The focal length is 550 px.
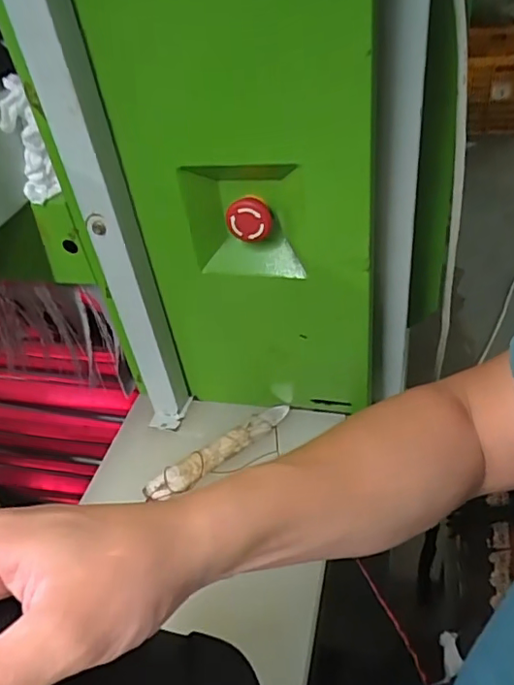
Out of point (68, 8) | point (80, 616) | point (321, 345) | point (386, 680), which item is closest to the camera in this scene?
point (80, 616)

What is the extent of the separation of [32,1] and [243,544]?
33.9 centimetres

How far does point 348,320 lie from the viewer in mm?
487

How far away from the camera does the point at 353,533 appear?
0.322 metres

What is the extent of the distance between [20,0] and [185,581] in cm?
34.7

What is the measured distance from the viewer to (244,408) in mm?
581

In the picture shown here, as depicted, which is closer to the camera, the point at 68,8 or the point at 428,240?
the point at 68,8

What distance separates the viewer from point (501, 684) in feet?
1.005

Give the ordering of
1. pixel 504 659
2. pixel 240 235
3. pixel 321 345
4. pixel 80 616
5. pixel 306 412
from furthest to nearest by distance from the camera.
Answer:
pixel 306 412, pixel 321 345, pixel 240 235, pixel 504 659, pixel 80 616

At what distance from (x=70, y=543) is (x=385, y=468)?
192 mm

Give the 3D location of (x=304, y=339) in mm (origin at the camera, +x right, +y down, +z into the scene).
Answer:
(44, -3, 509)

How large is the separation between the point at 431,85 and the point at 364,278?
0.150 meters

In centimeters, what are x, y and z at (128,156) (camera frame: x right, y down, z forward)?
(-9.4, -13.7, 40.2)

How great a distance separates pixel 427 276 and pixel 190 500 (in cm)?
38.4

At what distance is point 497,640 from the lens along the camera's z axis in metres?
0.318

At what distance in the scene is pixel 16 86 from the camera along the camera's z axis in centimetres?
43.9

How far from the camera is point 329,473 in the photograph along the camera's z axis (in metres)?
0.315

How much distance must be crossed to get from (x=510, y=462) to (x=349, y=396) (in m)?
0.205

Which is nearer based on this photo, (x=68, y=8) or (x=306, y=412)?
(x=68, y=8)

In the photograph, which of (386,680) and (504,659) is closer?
(504,659)

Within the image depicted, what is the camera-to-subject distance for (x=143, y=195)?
44.7 centimetres

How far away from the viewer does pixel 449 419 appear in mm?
364

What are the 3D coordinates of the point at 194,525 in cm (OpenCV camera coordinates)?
(-2.9, 8.6, 25.6)
